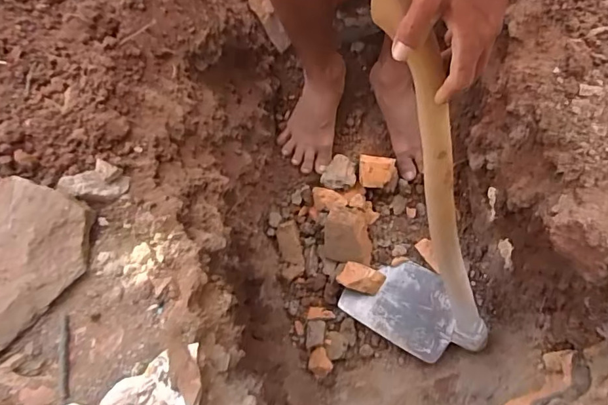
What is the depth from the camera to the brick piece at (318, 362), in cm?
91.1
